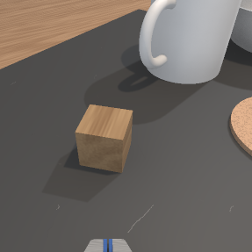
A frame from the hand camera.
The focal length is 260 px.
Prompt: I need to know if the spot at (68,17) is closer than 90 centimeters to the camera. (Y/N)
Response: Y

Prompt: distance camera the mug at (191,18)
Answer in centimeters.
Response: 23.7

Prompt: How do the cube at (105,138) and the spot at (80,75) compare, which is closer to the camera?
Response: cube at (105,138)

Prompt: Between the spot at (183,182) and the spot at (34,60), how much farther out is the latter? Answer in centimeters.
Response: 13.0

